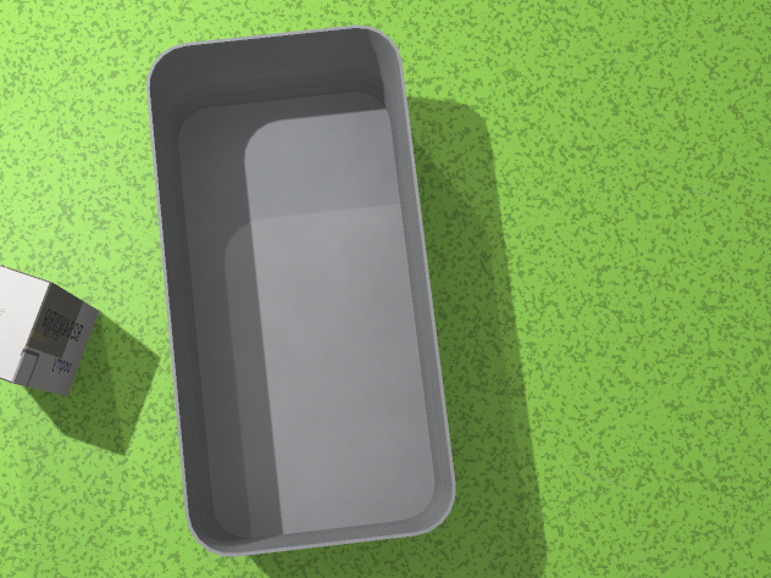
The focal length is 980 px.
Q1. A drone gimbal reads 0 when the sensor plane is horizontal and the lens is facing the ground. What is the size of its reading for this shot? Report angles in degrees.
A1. 10°.

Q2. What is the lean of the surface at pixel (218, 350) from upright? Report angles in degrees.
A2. 90°.

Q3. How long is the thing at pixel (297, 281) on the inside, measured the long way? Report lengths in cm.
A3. 24 centimeters.

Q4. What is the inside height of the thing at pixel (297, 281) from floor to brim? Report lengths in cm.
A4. 8 centimeters.

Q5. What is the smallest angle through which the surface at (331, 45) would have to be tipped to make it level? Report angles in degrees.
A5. 90°.

